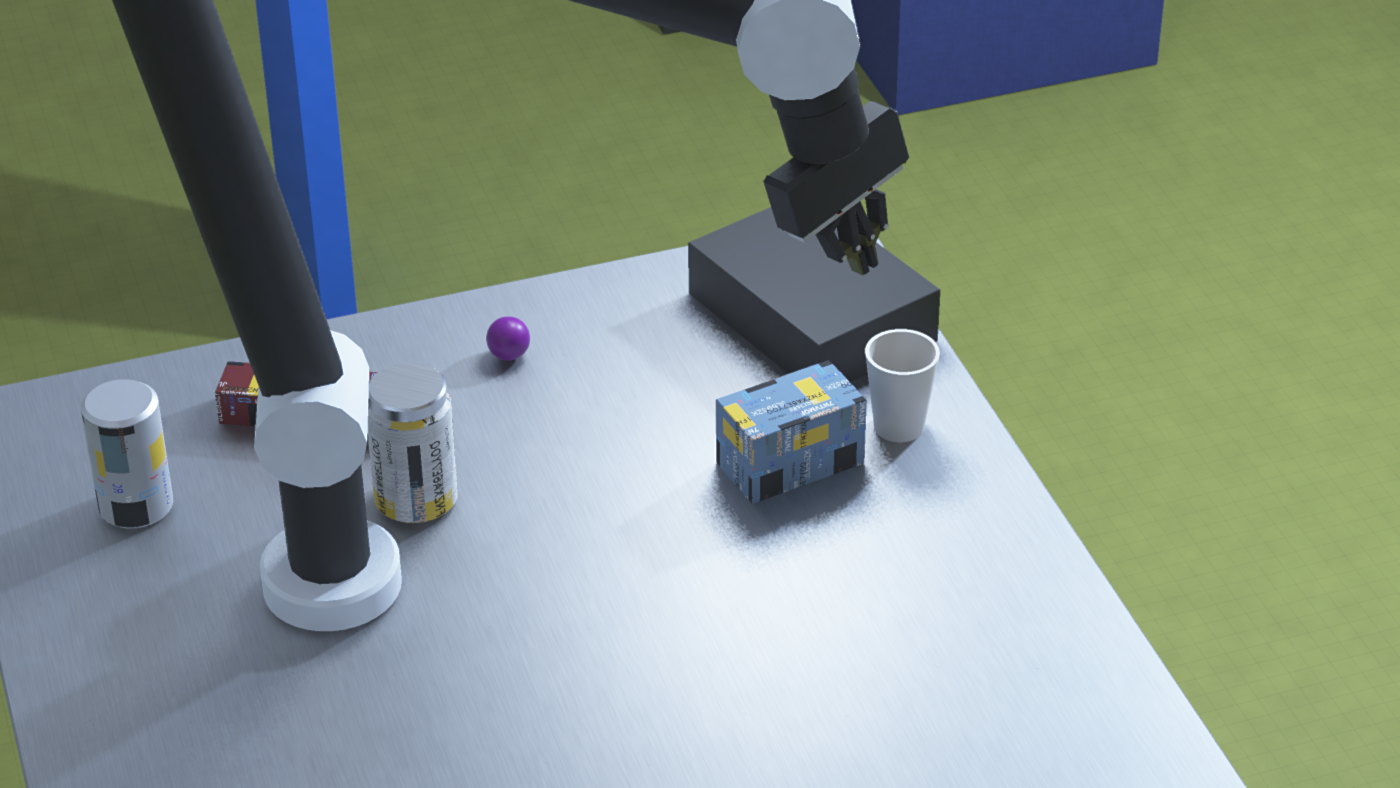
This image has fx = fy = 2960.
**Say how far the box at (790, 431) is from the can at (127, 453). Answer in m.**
Approx. 0.58 m

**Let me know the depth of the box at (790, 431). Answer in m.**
Approx. 2.60 m

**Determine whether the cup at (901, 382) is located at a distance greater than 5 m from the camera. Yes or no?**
No

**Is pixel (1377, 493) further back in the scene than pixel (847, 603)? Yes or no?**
Yes

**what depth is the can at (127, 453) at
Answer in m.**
Approx. 2.55 m

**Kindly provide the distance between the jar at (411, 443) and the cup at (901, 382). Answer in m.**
Approx. 0.44 m

